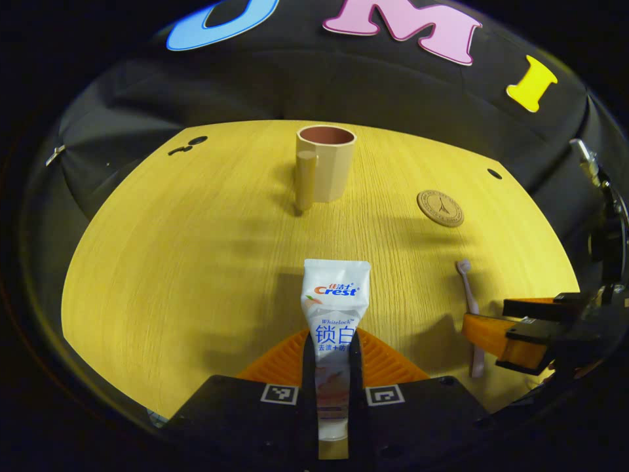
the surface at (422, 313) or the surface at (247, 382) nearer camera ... the surface at (247, 382)
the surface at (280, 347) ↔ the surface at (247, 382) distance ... 4.5 centimetres
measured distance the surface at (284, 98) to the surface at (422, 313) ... 58.0 centimetres
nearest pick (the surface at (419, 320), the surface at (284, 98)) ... the surface at (419, 320)
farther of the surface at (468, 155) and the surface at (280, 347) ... the surface at (468, 155)
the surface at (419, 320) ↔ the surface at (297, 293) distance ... 13.3 centimetres
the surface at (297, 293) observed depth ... 20.5 centimetres
